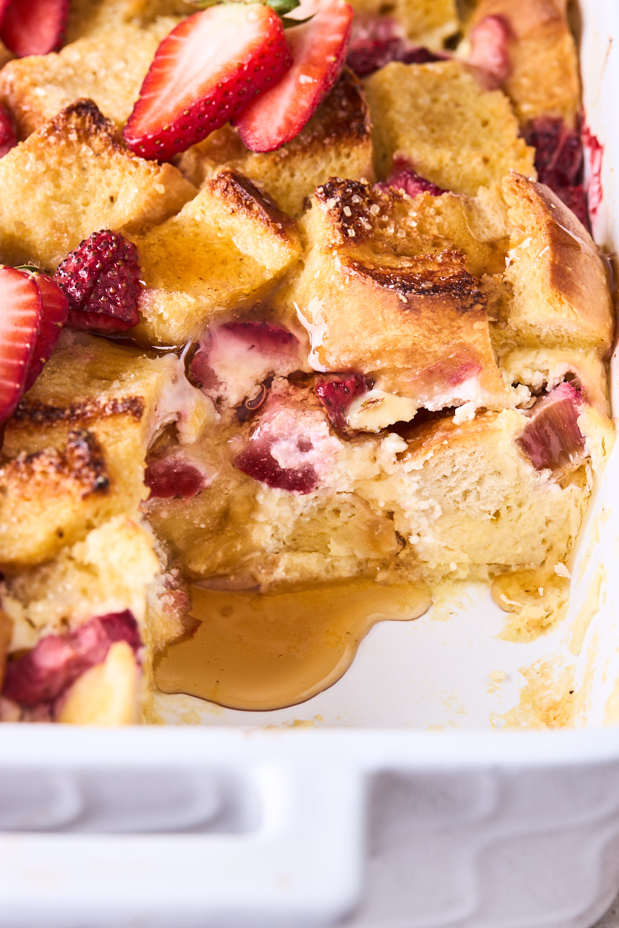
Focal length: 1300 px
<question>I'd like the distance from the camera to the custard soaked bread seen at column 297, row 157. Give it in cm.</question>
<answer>26 centimeters.</answer>
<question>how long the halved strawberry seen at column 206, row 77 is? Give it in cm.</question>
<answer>4 centimeters.</answer>
